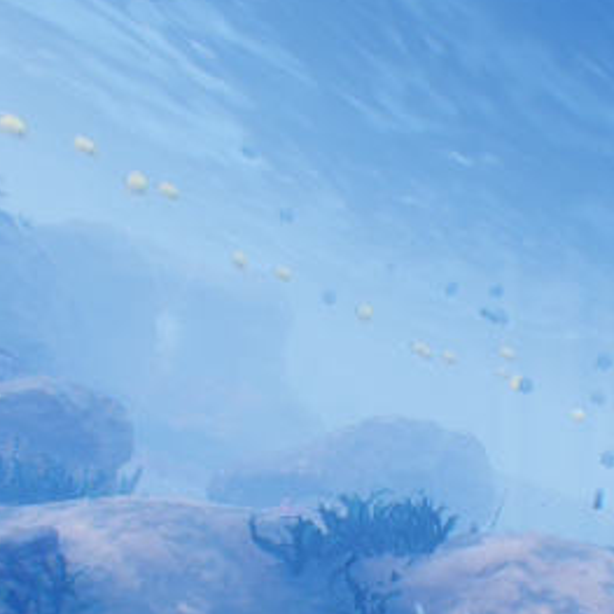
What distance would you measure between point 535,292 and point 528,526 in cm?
1257

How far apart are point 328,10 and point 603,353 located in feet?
35.4

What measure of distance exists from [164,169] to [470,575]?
1284 inches

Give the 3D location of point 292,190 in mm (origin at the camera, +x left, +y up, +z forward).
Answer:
(337, 4539, 33446)

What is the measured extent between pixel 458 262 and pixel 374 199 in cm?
507

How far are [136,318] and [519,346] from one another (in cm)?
2110

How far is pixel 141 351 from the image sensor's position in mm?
33281

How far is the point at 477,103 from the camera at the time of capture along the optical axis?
19.5 meters

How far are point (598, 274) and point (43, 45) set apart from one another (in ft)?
70.2

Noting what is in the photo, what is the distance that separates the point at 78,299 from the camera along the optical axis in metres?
28.1

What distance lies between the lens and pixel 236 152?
32.2 meters

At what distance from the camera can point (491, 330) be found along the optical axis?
41.2 meters

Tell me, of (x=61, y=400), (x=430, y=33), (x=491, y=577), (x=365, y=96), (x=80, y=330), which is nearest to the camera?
(x=491, y=577)

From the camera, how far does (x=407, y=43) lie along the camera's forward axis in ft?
61.0

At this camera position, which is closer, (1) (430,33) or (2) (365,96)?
(1) (430,33)

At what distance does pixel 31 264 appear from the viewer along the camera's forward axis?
957 inches

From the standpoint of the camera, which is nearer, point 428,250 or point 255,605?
point 255,605

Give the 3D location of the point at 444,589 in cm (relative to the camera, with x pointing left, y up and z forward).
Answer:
(-200, -410, 1014)

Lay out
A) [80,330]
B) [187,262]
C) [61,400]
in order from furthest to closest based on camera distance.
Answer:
1. [187,262]
2. [80,330]
3. [61,400]

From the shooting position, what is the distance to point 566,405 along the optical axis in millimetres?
52804

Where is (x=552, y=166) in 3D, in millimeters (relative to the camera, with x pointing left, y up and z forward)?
(-6668, 3622, 20566)

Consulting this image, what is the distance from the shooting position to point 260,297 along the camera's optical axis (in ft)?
125
